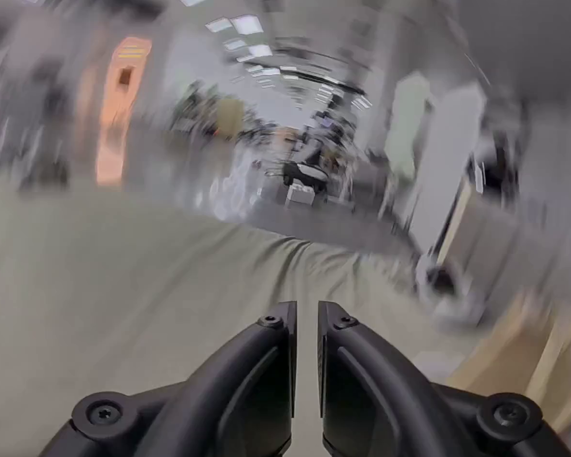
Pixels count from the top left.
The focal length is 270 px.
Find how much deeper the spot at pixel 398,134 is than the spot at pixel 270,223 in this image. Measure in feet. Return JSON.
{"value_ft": 4.3}
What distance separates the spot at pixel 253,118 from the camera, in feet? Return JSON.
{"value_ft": 21.4}
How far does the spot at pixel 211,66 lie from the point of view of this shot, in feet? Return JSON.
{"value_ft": 20.1}
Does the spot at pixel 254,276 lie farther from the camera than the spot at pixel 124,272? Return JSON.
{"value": true}
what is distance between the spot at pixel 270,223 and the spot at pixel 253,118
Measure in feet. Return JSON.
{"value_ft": 15.9}
